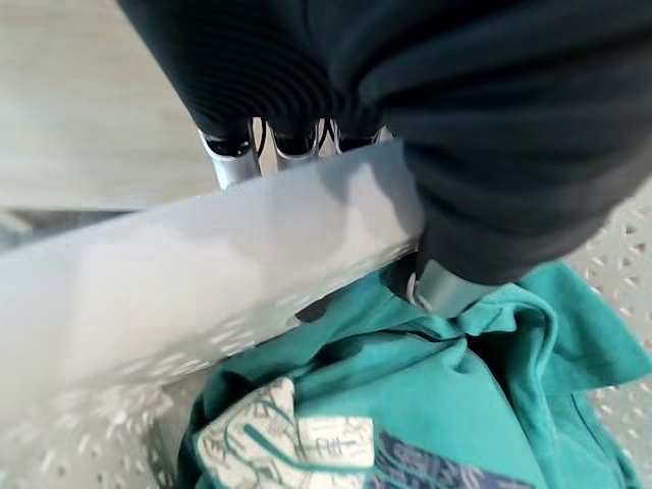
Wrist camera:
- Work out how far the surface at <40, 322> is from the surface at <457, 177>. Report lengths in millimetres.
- 76 mm
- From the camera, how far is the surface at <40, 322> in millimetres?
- 55 mm
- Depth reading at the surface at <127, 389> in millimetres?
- 91 mm
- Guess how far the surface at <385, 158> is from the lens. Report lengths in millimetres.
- 72 mm
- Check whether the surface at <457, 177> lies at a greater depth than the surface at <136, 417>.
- No
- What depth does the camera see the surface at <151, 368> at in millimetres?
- 74 mm
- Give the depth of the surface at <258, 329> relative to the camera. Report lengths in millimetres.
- 89 mm
